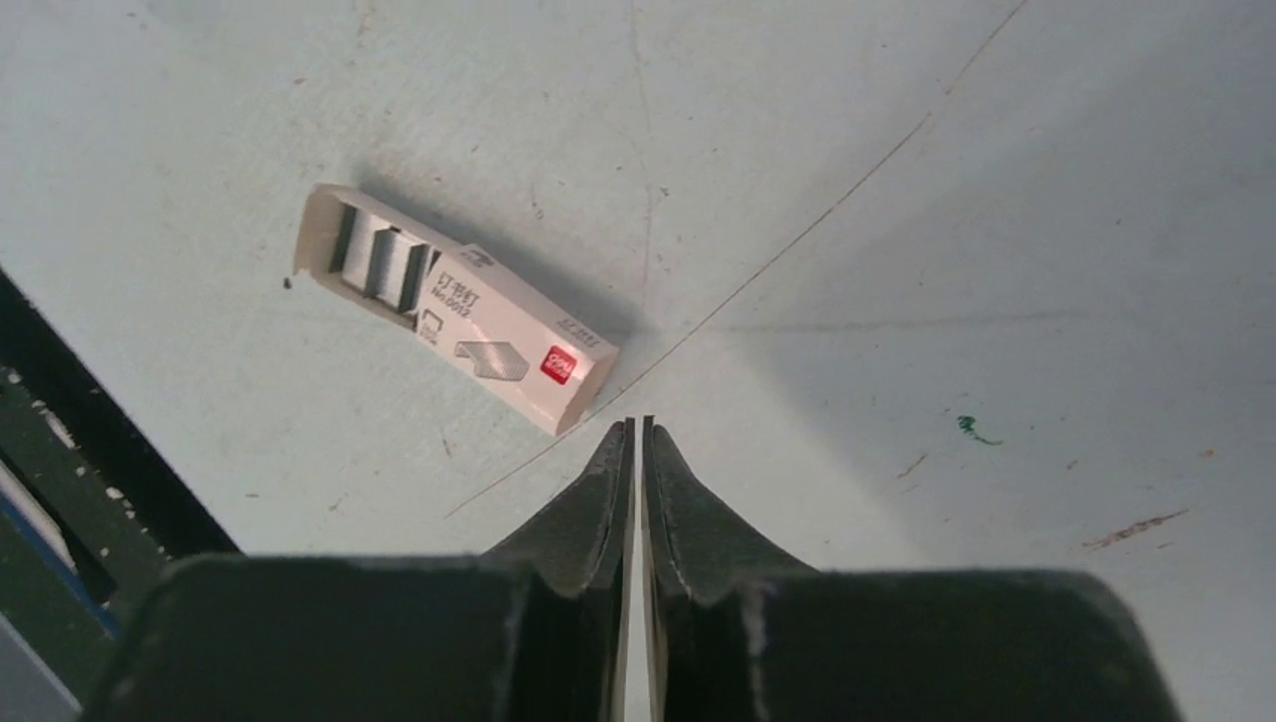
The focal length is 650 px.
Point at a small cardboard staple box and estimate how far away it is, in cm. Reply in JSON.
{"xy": [428, 282], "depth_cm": 18.2}
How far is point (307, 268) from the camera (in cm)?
19.8
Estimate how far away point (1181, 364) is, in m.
0.15
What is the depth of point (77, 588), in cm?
29.0
